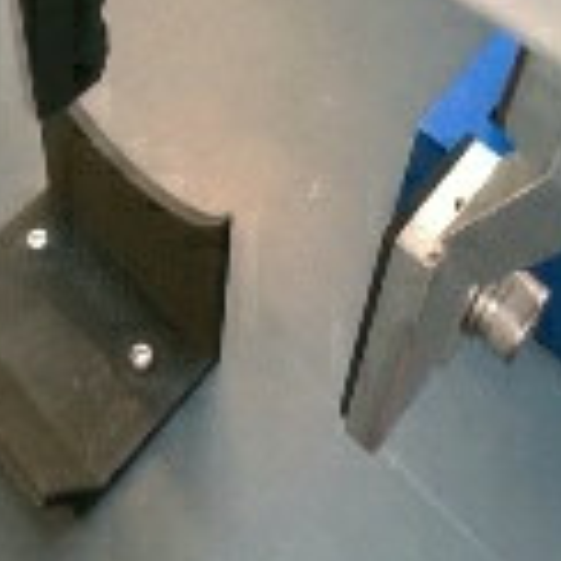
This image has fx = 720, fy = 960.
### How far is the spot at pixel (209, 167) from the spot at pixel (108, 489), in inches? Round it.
6 in.

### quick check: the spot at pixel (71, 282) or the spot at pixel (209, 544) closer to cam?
The spot at pixel (209, 544).

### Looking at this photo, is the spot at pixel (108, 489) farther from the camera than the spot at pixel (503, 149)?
No.

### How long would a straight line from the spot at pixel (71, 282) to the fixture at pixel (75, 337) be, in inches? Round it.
1 in.

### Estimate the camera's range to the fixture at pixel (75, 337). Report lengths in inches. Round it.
13 in.

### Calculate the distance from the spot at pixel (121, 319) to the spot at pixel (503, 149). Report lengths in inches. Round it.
7 in.

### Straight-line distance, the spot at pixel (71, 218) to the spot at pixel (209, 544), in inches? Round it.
6 in.

